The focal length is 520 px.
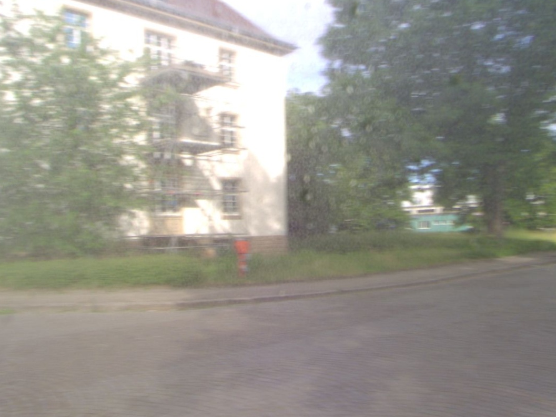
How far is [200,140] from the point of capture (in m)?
27.5

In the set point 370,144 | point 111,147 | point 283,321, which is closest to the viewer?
point 283,321

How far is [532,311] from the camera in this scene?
8.96 metres

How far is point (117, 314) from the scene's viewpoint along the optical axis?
10110 millimetres

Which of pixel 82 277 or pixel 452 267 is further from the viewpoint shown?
pixel 452 267

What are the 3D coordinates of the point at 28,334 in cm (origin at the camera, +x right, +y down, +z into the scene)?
(-385, 187, 776)

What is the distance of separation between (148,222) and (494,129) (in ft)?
54.1

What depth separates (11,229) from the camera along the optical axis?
1774 centimetres

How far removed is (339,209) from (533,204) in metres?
21.6

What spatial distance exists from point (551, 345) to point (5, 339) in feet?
24.5

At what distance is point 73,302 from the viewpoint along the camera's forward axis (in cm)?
1125

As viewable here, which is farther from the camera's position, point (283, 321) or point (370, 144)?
point (370, 144)

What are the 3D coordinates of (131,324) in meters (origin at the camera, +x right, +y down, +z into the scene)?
(-2.54, 1.92, 8.77)

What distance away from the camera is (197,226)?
1071 inches

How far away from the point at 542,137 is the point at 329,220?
21014 millimetres

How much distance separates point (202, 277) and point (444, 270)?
8317mm

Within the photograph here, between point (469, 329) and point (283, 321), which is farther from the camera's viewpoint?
point (283, 321)

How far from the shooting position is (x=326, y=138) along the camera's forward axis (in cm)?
2370

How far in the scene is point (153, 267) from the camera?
13.4 meters

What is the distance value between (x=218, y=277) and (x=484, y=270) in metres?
9.32

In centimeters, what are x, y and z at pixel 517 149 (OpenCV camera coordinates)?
(1096, -255, 2414)

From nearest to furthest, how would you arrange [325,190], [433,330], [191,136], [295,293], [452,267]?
[433,330] < [295,293] < [452,267] < [191,136] < [325,190]

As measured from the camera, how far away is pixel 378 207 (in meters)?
60.2
